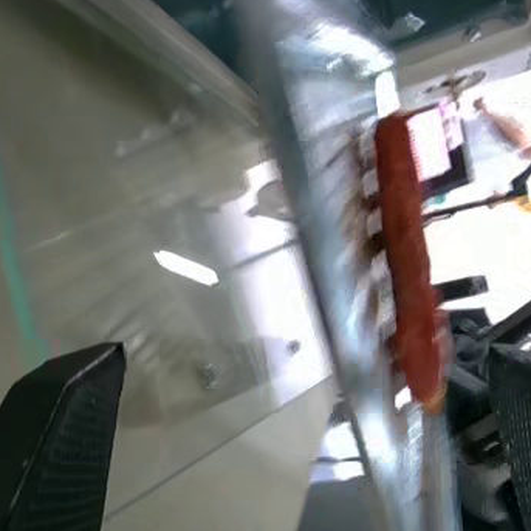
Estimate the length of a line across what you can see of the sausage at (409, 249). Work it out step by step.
Physical size: about 9.2 cm
Endpoints: (394, 114), (427, 411)
Apparent size = sqrt((427 - 394)^2 + (411 - 114)^2) = 299 px
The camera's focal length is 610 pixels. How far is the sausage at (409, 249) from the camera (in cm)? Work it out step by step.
Distance = focal length * physical size / apparent size = 610 * 9.2 / 299 = 18.8 cm
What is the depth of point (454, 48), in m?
0.33
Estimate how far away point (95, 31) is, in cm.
23.3
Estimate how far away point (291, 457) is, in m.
0.34
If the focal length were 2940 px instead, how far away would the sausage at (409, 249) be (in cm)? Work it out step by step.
Distance = focal length * physical size / apparent size = 2940 * 9.2 / 299 = 90.5 cm
